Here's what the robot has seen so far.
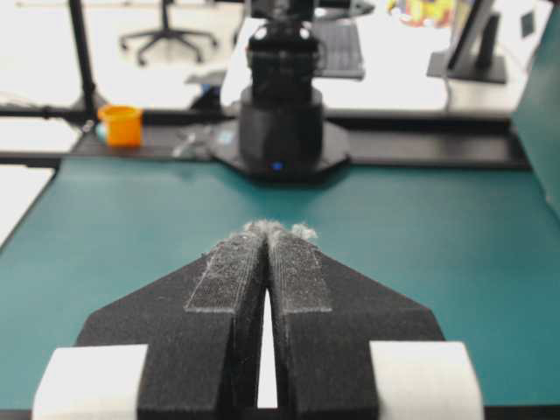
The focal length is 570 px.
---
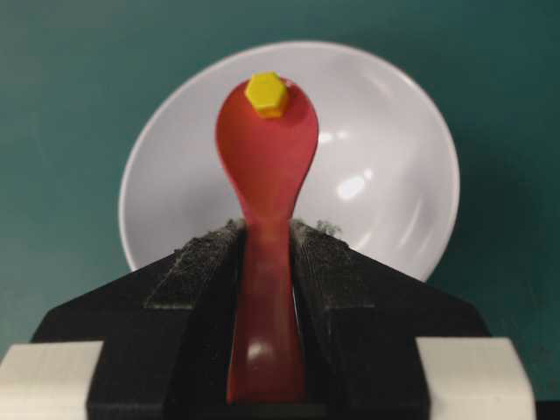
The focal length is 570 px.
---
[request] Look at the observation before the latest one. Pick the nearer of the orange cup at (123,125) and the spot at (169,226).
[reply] The spot at (169,226)
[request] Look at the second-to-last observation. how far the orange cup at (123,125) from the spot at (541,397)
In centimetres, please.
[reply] 65.2 cm
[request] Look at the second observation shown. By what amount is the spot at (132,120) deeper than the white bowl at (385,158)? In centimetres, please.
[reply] 8.2 cm
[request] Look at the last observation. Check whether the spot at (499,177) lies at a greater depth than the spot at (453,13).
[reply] No
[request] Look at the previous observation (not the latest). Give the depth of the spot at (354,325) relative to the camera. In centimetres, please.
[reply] 8.6 cm
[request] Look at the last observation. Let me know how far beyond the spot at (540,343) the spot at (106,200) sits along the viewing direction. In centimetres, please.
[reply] 8.3 cm
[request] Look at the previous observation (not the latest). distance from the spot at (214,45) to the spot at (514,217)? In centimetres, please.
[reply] 259.6 cm
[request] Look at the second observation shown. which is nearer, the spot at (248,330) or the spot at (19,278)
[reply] The spot at (248,330)
